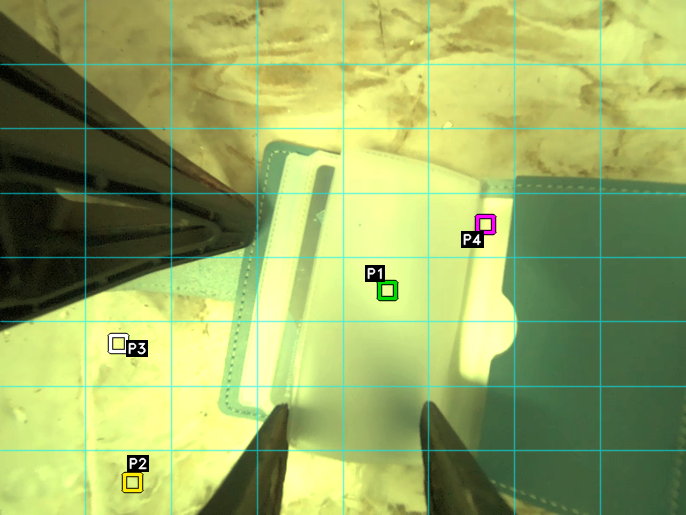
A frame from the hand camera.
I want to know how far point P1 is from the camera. about 9.7 cm
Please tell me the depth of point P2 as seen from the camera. about 12.1 cm
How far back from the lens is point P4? about 10.6 cm
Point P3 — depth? about 12.3 cm
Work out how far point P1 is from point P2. about 12.6 cm
